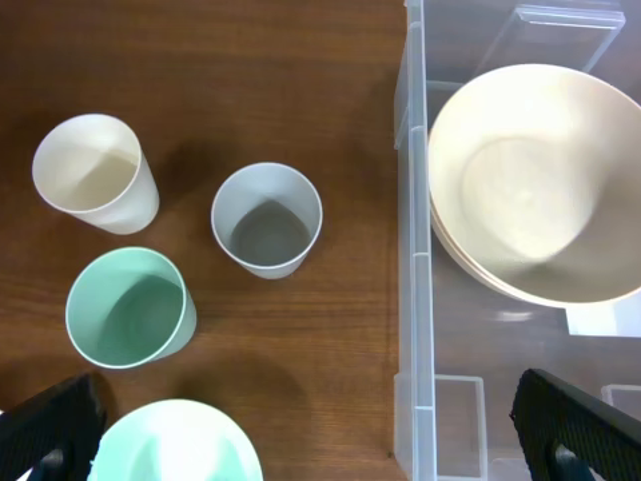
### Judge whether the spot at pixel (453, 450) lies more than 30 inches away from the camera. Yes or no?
no

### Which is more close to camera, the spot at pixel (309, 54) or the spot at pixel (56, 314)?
spot at pixel (56, 314)

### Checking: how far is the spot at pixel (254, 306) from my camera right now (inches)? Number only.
14.3

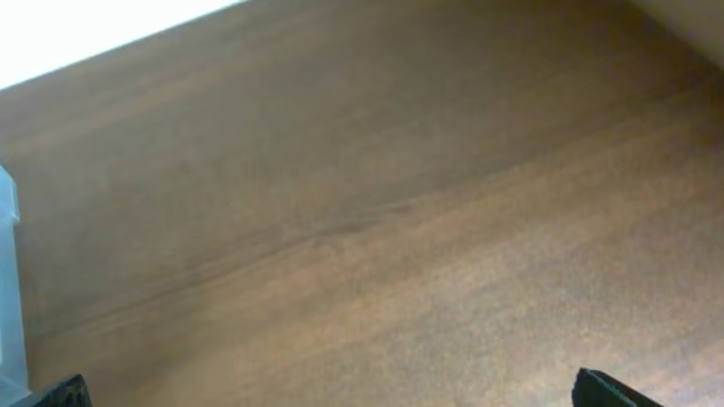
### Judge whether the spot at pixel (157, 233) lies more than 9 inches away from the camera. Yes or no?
yes

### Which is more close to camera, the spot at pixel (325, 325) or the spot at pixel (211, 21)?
spot at pixel (325, 325)

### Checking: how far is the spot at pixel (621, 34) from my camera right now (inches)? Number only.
23.4

